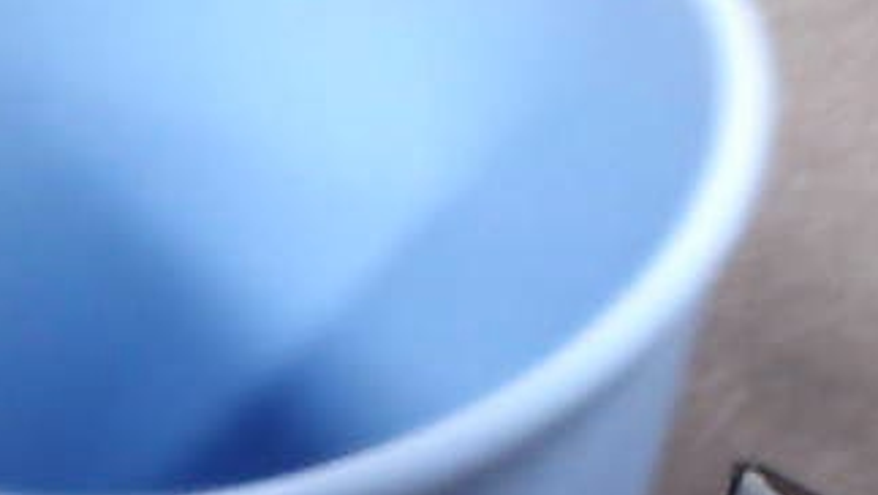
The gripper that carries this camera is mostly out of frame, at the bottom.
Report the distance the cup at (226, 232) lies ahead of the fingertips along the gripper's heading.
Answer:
The cup at (226, 232): 2.4 centimeters.
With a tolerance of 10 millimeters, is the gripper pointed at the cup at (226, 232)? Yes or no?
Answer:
No.
